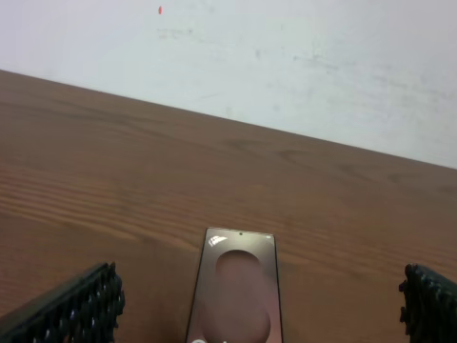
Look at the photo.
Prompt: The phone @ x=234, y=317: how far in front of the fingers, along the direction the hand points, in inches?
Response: 4.4 in

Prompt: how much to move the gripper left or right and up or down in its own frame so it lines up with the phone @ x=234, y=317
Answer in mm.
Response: 28 mm to the left, then 156 mm down

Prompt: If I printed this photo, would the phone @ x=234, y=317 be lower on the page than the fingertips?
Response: yes

